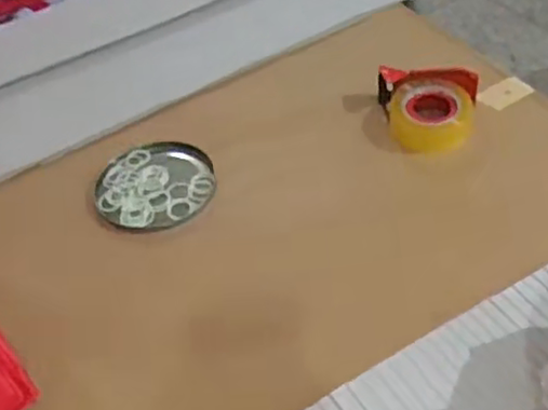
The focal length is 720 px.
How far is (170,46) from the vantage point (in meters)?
1.389

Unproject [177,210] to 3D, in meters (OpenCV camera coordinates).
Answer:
(-0.130, 0.008, 0.985)

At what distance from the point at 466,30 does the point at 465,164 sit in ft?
6.052

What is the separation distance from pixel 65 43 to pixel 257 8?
1.227ft

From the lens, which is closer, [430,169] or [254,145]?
[430,169]

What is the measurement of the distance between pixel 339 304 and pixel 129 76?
28.48 inches

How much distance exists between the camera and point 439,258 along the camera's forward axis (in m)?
0.849

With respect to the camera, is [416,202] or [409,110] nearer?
[416,202]

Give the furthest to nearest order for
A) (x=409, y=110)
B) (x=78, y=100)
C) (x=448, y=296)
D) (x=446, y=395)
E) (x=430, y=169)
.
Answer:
(x=78, y=100) > (x=409, y=110) > (x=430, y=169) > (x=448, y=296) > (x=446, y=395)

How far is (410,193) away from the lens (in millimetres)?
910

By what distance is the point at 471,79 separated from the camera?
104.0 centimetres

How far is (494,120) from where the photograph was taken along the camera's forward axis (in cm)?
99.6

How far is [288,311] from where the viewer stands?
85.4cm

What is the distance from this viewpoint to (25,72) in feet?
4.200

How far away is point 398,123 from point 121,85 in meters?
0.577

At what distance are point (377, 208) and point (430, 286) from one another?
0.127 meters

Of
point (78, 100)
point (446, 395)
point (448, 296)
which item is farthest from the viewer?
point (78, 100)

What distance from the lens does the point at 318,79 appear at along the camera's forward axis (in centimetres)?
121.8

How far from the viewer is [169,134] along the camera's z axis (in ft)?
3.697

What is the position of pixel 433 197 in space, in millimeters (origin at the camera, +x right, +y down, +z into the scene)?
(200, -9, 894)

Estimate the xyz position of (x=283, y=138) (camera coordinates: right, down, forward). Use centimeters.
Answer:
(1.5, -9.9, 107.7)

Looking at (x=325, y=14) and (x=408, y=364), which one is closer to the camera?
(x=408, y=364)

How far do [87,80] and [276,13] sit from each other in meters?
0.388
